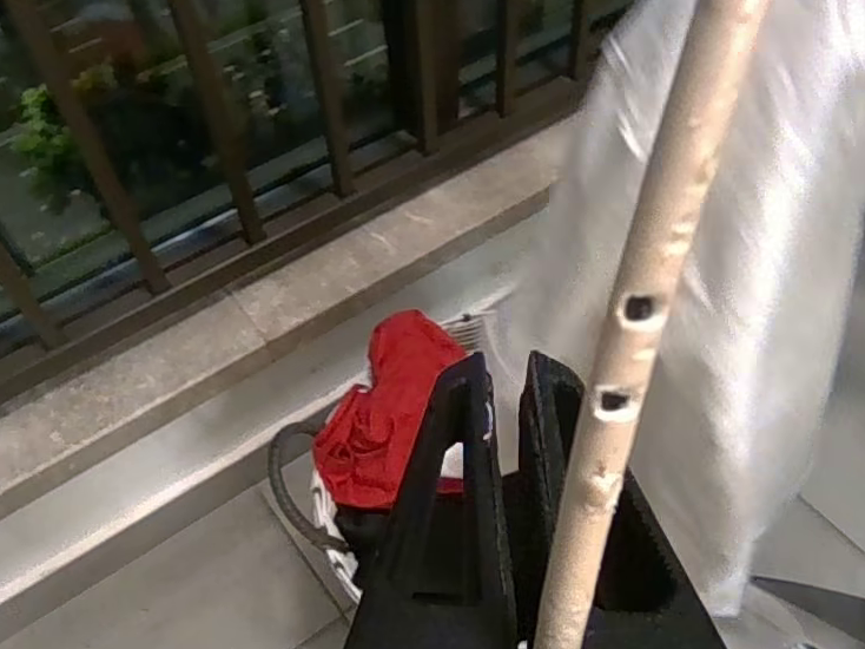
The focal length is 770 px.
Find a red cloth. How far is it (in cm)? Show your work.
Position in the image: (365, 440)
Opposite edges: (338, 503), (428, 319)
Apparent size = sqrt((428 - 338)^2 + (503 - 319)^2) = 205 px
Actual size ≈ 20.3 cm
Distance = focal length * actual size / apparent size = 770 * 20.3 / 205 = 76.2 cm
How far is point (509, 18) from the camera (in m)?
0.917
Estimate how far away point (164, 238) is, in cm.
87.0
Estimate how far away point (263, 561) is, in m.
1.048
